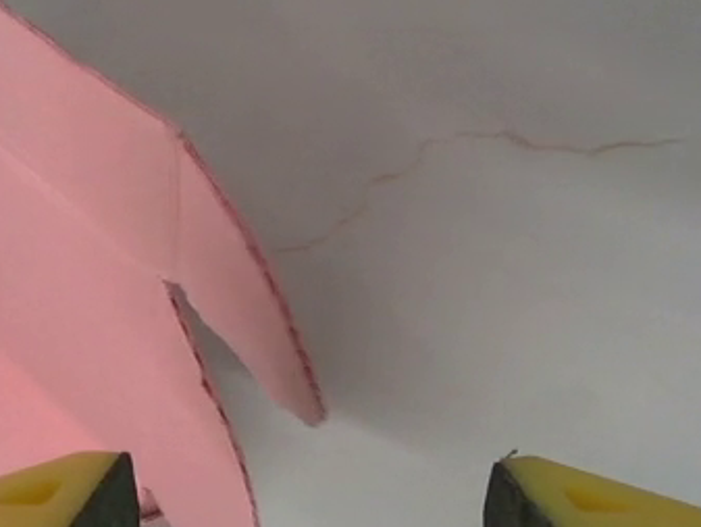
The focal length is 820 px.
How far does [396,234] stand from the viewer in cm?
24.7

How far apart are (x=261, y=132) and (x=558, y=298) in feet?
0.346

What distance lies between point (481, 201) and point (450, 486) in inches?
3.19

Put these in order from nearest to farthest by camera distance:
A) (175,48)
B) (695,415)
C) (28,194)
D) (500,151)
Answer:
1. (28,194)
2. (695,415)
3. (500,151)
4. (175,48)

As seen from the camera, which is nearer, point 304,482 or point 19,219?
point 19,219

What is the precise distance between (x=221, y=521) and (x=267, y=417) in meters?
0.074

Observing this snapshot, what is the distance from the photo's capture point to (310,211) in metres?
0.254

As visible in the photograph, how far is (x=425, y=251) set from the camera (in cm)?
24.4

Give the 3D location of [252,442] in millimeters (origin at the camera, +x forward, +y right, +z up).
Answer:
(245, -29, -53)

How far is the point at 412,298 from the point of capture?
24.3 cm

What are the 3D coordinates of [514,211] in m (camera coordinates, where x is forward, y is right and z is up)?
(0.240, 0.047, 0.015)

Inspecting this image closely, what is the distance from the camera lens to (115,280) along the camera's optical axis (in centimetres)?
13.9

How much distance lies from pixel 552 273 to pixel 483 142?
0.144 feet

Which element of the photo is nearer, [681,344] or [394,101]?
[681,344]

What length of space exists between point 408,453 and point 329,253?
0.062m

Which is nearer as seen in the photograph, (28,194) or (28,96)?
(28,96)

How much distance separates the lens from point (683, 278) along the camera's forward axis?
0.227m

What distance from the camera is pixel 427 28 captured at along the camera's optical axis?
0.843ft

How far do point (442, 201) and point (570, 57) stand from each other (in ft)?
0.190

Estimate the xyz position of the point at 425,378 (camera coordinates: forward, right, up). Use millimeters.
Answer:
(237, 21, -32)

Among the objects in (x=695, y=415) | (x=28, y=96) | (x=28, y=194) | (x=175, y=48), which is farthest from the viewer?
(x=175, y=48)

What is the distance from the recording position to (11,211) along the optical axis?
15.1 centimetres

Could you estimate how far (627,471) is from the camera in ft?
0.728
